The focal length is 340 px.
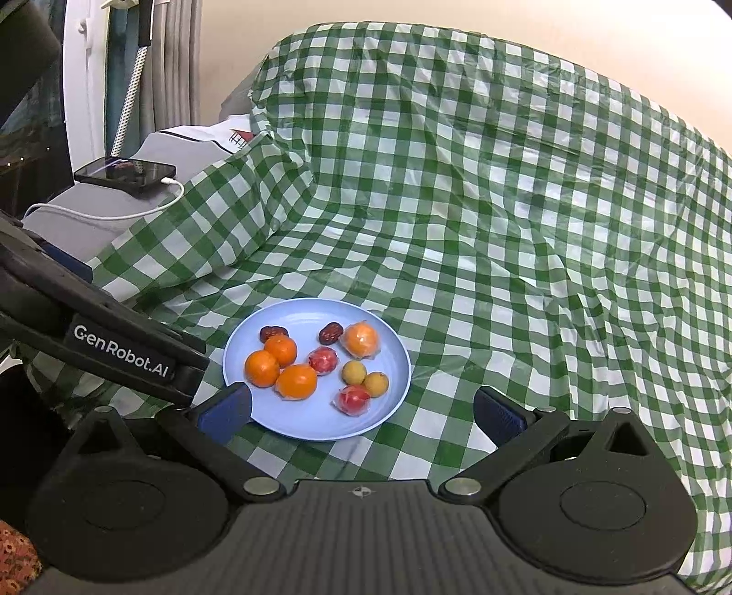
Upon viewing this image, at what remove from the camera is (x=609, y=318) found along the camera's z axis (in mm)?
491

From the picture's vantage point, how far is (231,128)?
0.543m

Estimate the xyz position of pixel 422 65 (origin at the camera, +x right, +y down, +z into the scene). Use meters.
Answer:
(0.120, -0.485, 0.558)

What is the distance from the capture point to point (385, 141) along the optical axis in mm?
626

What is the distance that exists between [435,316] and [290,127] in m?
0.504

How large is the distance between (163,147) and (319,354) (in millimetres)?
431

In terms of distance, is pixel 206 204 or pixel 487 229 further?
pixel 487 229

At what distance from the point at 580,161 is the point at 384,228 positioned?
43.8 centimetres

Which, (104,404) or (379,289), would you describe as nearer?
(104,404)

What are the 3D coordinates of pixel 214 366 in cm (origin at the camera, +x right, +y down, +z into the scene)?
(-16.2, 6.6, 34.5)

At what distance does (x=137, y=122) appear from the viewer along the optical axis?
0.679 meters

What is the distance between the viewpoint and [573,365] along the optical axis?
16.15 inches

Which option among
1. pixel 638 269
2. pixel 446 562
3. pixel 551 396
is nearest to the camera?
pixel 446 562

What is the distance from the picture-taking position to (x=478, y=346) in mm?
430

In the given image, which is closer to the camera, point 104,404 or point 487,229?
point 104,404

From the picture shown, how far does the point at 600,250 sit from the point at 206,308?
717 millimetres

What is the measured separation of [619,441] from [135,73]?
942mm

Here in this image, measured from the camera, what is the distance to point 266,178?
550mm

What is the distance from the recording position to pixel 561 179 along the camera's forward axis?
0.575 meters

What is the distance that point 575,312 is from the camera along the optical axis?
0.493 meters

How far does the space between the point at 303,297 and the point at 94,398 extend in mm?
301

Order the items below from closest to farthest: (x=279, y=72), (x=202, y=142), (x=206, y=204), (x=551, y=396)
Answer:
(x=551, y=396)
(x=206, y=204)
(x=202, y=142)
(x=279, y=72)

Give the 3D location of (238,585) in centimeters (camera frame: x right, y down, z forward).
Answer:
(-1.7, 3.7, 3.2)
